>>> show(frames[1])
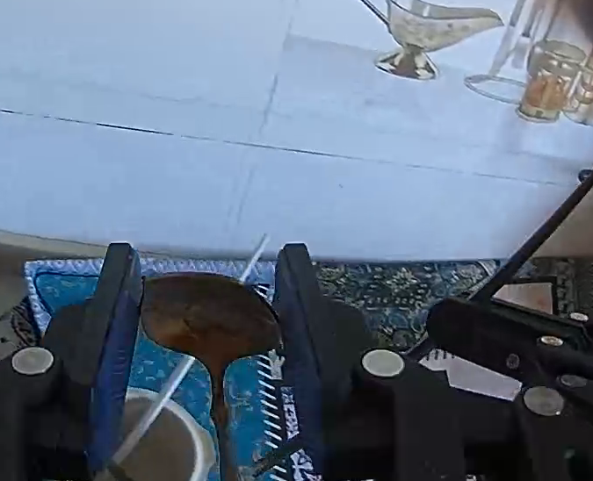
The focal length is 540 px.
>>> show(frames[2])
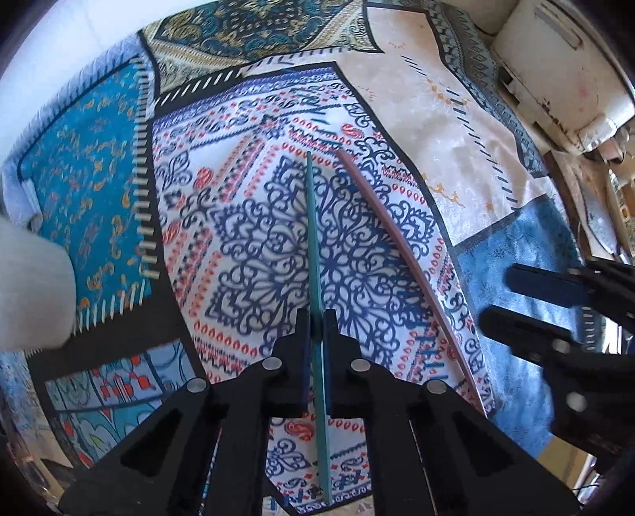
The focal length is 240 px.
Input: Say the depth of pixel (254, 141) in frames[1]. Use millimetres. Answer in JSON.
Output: {"result_mm": 412}
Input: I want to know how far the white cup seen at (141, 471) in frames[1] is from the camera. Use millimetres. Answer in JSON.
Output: {"result_mm": 320}
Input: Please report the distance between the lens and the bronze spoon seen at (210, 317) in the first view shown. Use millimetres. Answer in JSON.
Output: {"result_mm": 123}
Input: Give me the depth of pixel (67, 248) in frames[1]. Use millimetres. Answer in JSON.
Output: {"result_mm": 445}
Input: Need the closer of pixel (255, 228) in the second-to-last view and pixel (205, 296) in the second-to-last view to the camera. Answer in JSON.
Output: {"result": "pixel (205, 296) in the second-to-last view"}
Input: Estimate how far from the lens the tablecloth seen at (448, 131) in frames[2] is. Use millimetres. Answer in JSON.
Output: {"result_mm": 171}
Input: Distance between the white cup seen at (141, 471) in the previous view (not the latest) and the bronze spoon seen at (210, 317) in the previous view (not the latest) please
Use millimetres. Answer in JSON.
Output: {"result_mm": 251}
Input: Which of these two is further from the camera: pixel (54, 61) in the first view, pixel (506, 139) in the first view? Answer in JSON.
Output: {"result": "pixel (506, 139) in the first view"}
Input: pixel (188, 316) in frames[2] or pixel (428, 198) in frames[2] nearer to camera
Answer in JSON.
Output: {"result": "pixel (188, 316) in frames[2]"}
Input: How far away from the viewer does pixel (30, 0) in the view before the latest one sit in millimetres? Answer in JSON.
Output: {"result_mm": 301}
